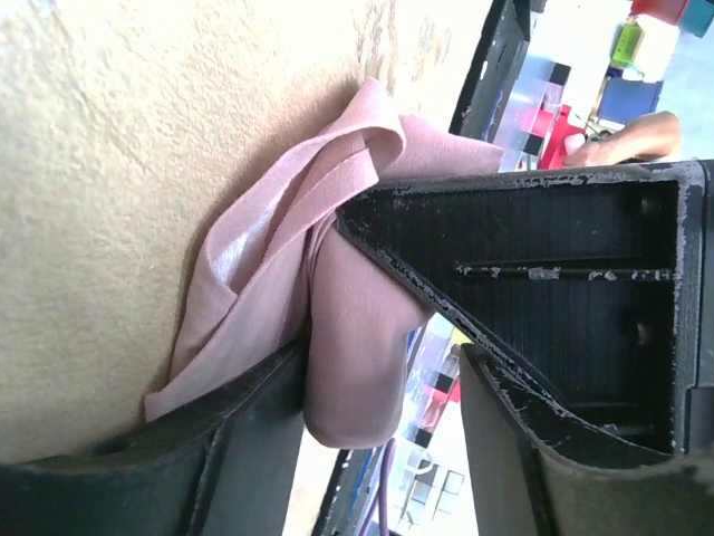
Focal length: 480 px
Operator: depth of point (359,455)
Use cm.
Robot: approximately 34.7 centimeters
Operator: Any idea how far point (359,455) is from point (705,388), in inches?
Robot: approximately 11.1 inches
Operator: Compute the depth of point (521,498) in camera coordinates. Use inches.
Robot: approximately 2.8 inches
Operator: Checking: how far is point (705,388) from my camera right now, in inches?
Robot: approximately 3.9 inches
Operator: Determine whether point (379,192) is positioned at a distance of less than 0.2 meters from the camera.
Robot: yes
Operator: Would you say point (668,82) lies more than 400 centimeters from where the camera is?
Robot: no
